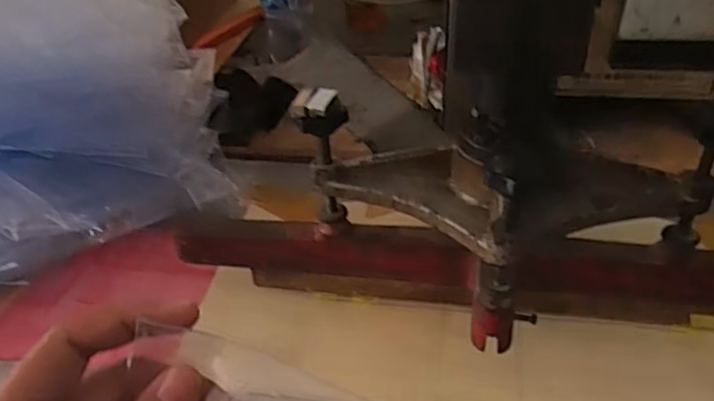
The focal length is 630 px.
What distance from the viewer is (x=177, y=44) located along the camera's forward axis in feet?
2.101

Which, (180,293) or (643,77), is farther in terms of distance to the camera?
(643,77)

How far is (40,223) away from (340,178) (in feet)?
0.833

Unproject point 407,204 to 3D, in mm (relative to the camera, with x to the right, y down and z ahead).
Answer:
(33, 3, 415)

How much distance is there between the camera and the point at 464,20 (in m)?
0.343

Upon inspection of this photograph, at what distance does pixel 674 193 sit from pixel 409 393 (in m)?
0.220

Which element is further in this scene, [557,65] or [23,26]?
[23,26]

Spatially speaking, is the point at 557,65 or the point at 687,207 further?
the point at 687,207

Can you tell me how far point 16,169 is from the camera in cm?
54.7

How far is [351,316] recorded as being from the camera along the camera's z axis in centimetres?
50.2

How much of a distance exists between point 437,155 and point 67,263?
1.140 feet

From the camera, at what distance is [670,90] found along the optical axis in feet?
2.102

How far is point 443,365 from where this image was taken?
45.4cm

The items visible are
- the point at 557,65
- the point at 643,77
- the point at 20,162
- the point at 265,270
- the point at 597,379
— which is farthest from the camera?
the point at 643,77

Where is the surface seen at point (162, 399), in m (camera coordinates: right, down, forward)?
(-0.073, 0.075, 0.228)

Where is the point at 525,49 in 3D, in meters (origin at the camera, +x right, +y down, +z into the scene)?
(0.091, -0.081, 0.348)

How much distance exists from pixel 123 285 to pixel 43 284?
0.214 feet

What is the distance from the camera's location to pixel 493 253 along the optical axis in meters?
0.369

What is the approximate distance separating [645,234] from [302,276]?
256 mm

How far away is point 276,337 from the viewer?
0.481m

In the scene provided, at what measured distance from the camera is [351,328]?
491 mm

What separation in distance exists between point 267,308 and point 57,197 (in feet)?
0.663

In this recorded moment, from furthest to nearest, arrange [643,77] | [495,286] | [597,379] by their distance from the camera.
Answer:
[643,77], [597,379], [495,286]
